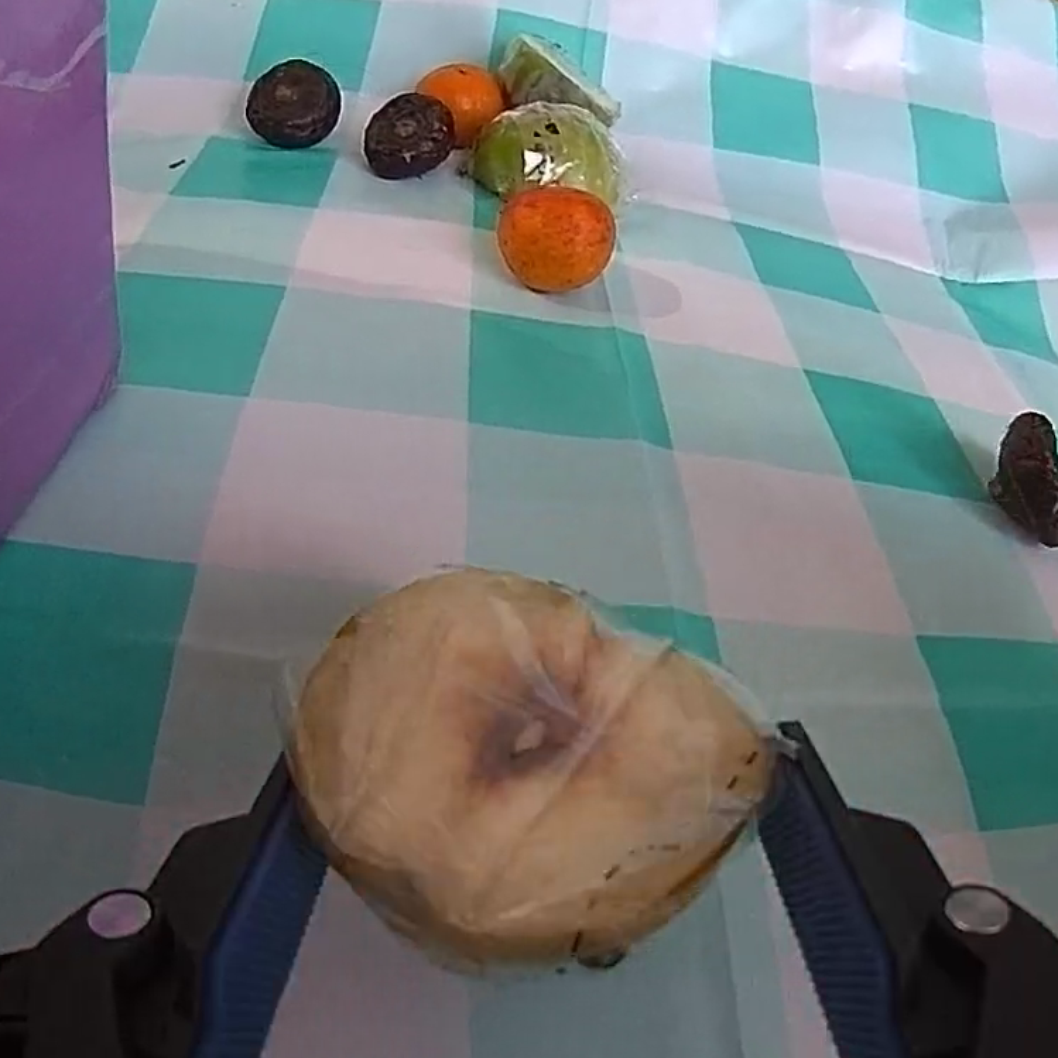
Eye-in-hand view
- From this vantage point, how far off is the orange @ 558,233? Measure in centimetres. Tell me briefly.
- The z-distance from the camera to the orange @ 558,233 is 25.9 centimetres.
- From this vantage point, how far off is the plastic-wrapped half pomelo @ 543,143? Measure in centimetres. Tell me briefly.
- The z-distance from the camera to the plastic-wrapped half pomelo @ 543,143 is 30.5 centimetres.
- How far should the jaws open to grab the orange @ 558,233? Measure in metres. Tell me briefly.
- The true width of the orange @ 558,233 is 0.037 metres.
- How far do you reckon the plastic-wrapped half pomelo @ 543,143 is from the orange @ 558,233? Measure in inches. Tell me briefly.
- The distance from the plastic-wrapped half pomelo @ 543,143 to the orange @ 558,233 is 2.8 inches.
